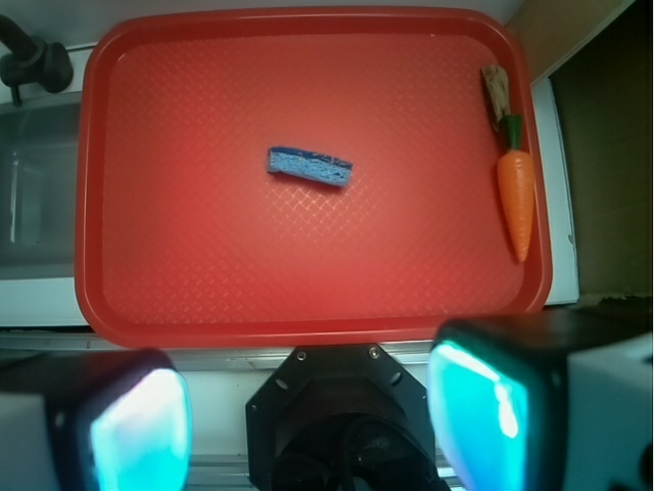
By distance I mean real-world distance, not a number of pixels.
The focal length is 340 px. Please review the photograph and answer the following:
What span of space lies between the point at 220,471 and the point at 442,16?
17.78 inches

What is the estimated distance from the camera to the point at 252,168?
29.2cm

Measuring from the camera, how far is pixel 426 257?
288 mm

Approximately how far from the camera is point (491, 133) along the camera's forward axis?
0.30m

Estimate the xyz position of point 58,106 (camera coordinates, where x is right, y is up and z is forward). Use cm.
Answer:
(-24.9, 14.2, 31.1)

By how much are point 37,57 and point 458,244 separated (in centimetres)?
41.6

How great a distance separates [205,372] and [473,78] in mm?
360

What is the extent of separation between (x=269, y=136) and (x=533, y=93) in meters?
0.26

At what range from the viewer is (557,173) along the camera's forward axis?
305 mm

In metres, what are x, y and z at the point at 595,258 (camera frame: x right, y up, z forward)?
(0.254, -0.007, 0.282)

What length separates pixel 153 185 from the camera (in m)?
0.29

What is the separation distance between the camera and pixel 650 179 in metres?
0.22

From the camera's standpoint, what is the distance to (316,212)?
29.0cm

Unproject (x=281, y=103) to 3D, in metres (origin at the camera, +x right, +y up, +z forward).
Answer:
(-0.026, 0.130, 0.297)

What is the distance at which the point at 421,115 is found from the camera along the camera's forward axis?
298mm

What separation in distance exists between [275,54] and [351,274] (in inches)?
8.27

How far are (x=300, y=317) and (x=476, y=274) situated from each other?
6.12 inches

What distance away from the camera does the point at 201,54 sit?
30.0 cm
